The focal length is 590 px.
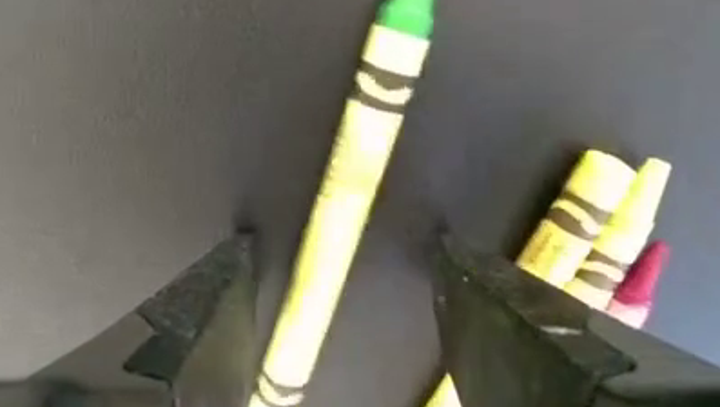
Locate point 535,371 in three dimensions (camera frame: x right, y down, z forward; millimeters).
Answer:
(20, 19, 72)

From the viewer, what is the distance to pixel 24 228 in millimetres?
98

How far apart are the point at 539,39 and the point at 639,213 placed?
1.41 inches

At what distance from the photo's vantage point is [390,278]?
0.367 feet

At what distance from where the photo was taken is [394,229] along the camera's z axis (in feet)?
0.35

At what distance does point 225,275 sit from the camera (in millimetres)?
86

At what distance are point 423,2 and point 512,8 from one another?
0.01 meters

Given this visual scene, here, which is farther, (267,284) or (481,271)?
(267,284)

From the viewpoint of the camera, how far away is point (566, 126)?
10.4 cm

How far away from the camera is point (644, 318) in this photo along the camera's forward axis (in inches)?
4.61

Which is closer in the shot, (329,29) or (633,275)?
(329,29)

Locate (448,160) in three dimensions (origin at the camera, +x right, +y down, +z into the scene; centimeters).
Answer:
(1.5, -0.7, 10.4)

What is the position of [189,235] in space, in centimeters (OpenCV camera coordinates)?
(-3.1, 0.6, 10.3)

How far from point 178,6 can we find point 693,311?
4.37 inches

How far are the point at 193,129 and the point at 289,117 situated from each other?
16mm

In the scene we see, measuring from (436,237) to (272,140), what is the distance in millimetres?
34

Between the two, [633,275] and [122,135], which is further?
[633,275]

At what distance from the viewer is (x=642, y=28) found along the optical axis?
0.10 m

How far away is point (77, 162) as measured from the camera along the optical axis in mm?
95

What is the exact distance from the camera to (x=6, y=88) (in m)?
0.09

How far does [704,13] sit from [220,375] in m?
0.09
